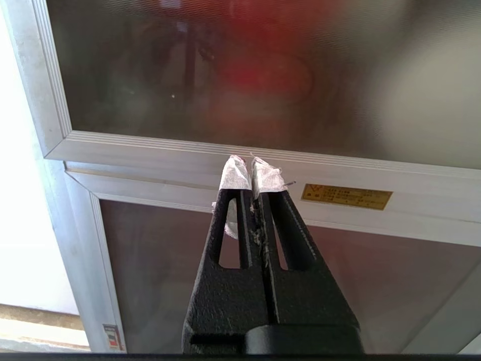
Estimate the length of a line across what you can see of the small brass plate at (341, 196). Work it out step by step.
Real span ≈ 8.9 cm
Edges: (302, 192), (388, 201)
Span in the image = √((388 − 302)² + (201 − 192)²) = 86 px
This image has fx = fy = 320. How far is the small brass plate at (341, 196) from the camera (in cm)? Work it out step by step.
Distance from the camera = focal length × real span ÷ span in the image = 320 × 8.9 ÷ 86 = 33.1 cm
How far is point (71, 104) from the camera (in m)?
0.315
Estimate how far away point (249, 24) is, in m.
0.261
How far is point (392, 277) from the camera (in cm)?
40.2
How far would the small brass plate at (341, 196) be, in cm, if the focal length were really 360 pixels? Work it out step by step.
Distance from the camera = focal length × real span ÷ span in the image = 360 × 8.9 ÷ 86 = 37.3 cm
